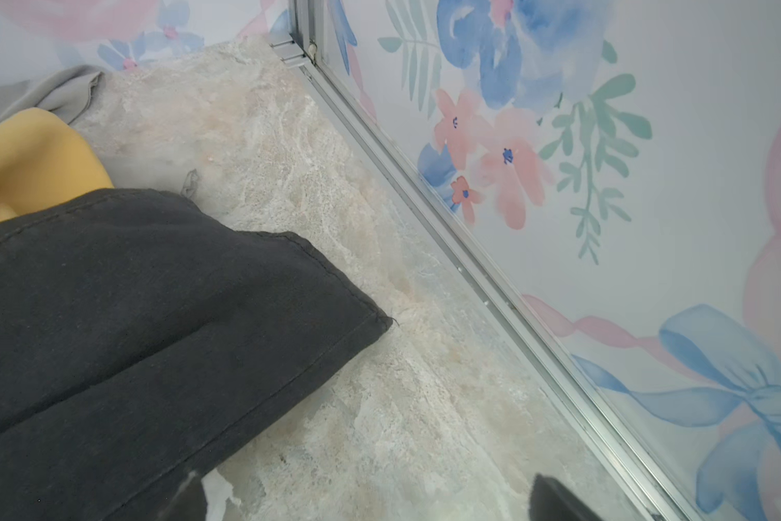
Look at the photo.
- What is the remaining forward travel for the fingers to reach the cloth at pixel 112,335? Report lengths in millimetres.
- 85 millimetres
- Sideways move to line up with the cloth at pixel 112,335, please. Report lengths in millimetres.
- left by 123 millimetres
